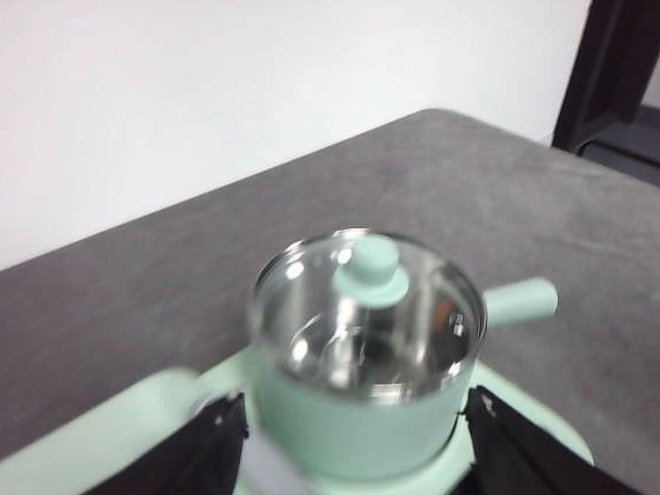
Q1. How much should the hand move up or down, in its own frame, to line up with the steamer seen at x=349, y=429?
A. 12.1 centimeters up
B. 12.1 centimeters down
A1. B

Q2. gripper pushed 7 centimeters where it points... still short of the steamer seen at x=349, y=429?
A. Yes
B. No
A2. A

